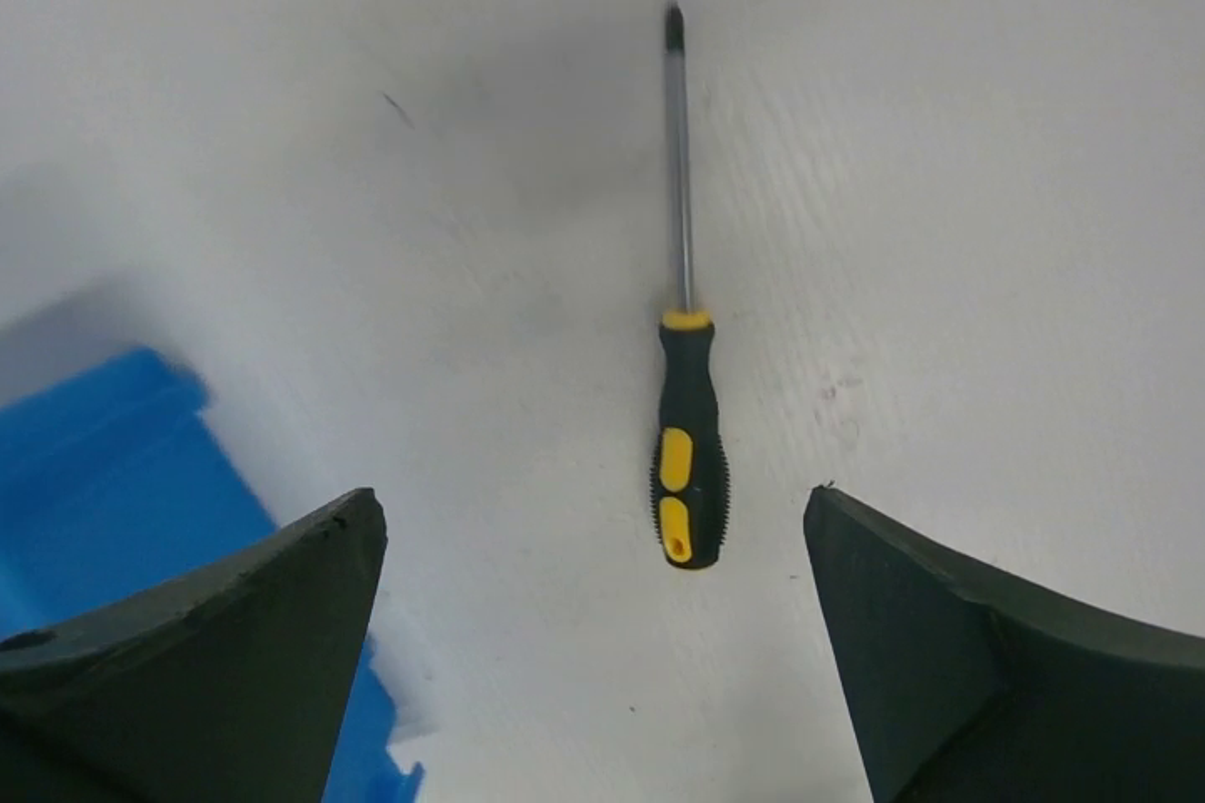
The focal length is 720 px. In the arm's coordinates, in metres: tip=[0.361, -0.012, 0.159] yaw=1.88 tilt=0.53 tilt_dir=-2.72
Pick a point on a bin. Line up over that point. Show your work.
Bin: at (61, 494)
Going straight down, the gripper lands at: (625, 329)
Error right in the picture ~ -0.175 m
Error up in the picture ~ -0.035 m
Picture right, in the arm's axes = (cos(yaw), sin(yaw)) = (cos(1.88), sin(1.88)) = (-0.304, 0.953)
Picture up, in the arm's axes = (-sin(yaw), cos(yaw)) = (-0.953, -0.304)
Move = error right * picture right + error up * picture up = -0.175 * (-0.304, 0.953) + (-0.035) * (-0.953, -0.304) = (0.087, -0.156) m
New position = tip + move = (0.361, -0.012) + (0.087, -0.156) = (0.448, -0.168) m
Distance to move = sqrt(0.087**2 + (-0.156)**2) = 0.179 m
Already lined up (within 0.02 m)? 0.179 >= 0.02, so no
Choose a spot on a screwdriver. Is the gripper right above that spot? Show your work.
Screwdriver: at (687, 449)
Going straight down, the gripper lands at: (625, 329)
Error right in the picture ~ 0.025 m
Error up in the picture ~ -0.041 m
Picture right, in the arm's axes = (cos(yaw), sin(yaw)) = (cos(1.88), sin(1.88)) = (-0.304, 0.953)
Picture up, in the arm's axes = (-sin(yaw), cos(yaw)) = (-0.953, -0.304)
Move = error right * picture right + error up * picture up = 0.025 * (-0.304, 0.953) + (-0.041) * (-0.953, -0.304) = (0.031, 0.036) m
New position = tip + move = (0.361, -0.012) + (0.031, 0.036) = (0.392, 0.024) m
Distance to move = sqrt(0.031**2 + 0.036**2) = 0.048 m
Lined up (within 0.02 m)? 0.048 >= 0.02, so no
